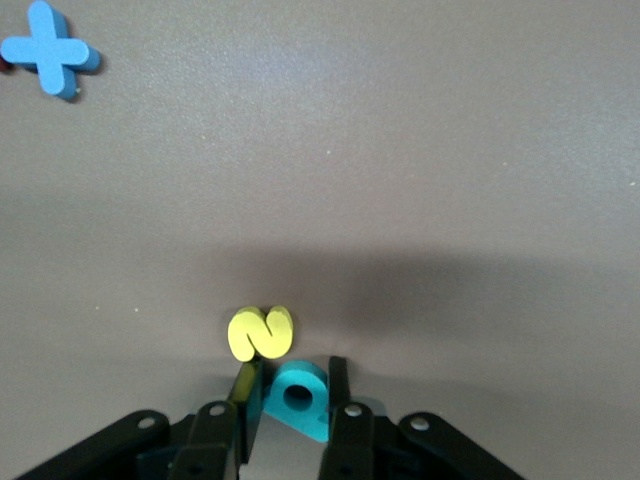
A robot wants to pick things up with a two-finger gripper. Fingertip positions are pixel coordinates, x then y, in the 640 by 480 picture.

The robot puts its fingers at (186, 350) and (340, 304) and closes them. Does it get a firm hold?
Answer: Yes

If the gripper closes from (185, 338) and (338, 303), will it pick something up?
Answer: Yes

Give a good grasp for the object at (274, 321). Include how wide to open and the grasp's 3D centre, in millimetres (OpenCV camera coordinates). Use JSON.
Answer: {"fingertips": [[213, 332], [314, 325]], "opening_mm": 40, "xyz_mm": [-23, 35, 155]}

